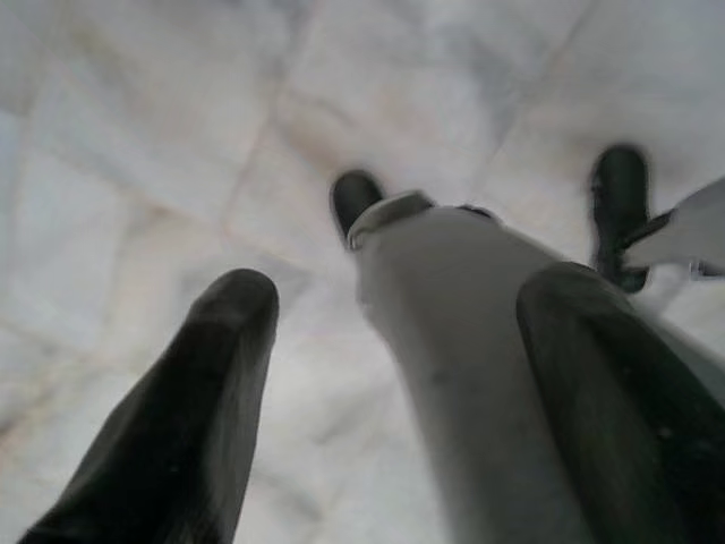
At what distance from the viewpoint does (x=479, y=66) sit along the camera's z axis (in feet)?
1.72

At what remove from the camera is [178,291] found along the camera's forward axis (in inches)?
23.03

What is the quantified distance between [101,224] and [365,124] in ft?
1.15

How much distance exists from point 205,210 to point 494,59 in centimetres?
38.8

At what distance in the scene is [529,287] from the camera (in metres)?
0.10

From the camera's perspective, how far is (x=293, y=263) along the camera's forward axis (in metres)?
0.58

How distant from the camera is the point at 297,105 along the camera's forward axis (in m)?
0.53

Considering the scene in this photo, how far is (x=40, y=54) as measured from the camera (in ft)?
1.66

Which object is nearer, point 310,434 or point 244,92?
point 244,92

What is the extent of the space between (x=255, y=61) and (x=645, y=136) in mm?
475

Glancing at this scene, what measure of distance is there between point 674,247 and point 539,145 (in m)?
0.20

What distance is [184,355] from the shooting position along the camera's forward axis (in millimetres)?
67

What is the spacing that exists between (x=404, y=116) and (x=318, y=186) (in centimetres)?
13.3

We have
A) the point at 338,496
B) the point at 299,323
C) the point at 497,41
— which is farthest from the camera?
the point at 338,496

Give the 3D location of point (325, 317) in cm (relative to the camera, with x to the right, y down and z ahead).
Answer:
(-5.4, 5.3, 60.0)

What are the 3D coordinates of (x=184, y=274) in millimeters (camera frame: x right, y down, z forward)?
(-234, -4, 579)

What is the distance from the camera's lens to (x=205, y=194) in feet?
1.81

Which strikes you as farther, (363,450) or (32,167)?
(363,450)

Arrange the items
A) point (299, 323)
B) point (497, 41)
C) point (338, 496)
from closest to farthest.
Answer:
point (497, 41) < point (299, 323) < point (338, 496)

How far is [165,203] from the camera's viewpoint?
1.820 ft

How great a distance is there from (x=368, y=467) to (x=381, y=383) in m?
0.14

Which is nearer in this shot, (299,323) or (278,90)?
(278,90)

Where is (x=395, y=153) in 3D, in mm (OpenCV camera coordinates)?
(35, -150, 548)
